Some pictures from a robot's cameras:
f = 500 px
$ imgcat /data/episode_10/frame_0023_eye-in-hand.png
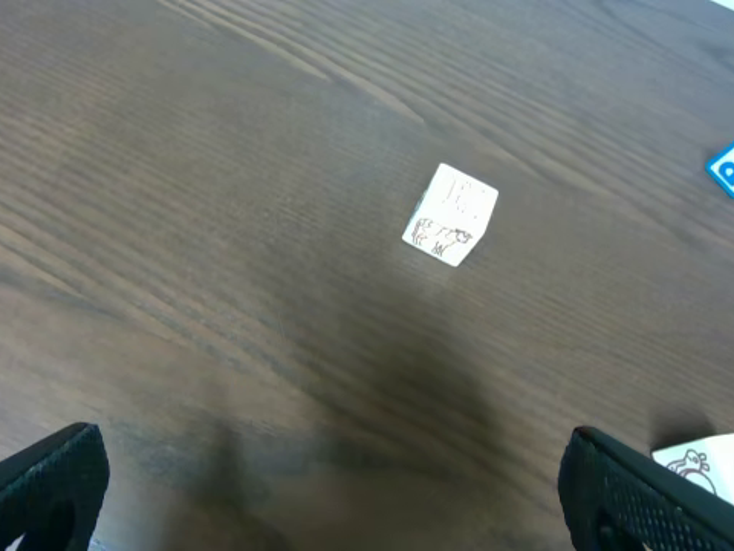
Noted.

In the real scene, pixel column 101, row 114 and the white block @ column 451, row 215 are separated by 174 millimeters, point to point.
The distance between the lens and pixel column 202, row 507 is 162 millimeters.
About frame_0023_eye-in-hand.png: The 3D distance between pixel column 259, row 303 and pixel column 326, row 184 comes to 76 millimeters.
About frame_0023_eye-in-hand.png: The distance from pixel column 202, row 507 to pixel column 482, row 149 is 235 millimeters.
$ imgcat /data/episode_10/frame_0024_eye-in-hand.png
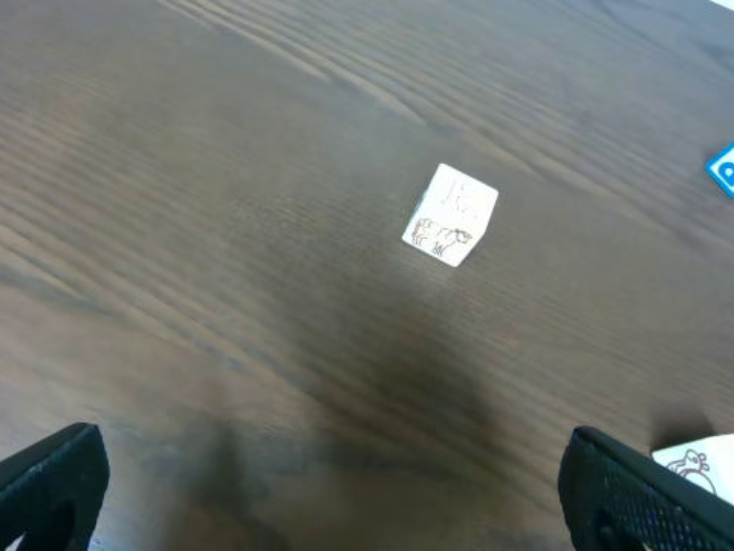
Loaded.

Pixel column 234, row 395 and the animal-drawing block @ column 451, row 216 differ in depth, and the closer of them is pixel column 234, row 395.
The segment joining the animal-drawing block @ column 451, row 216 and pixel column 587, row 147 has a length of 155 millimeters.
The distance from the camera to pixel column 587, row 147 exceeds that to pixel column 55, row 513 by 247 millimeters.
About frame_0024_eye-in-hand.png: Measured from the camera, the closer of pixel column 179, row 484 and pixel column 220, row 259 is pixel column 179, row 484.
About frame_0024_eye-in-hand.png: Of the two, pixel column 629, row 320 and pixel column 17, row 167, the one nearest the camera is pixel column 17, row 167.
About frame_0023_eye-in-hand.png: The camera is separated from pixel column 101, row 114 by 231 millimeters.
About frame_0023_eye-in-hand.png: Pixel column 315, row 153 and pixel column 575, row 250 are 147 millimeters apart.
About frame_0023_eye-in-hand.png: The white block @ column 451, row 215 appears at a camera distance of 221 millimeters.
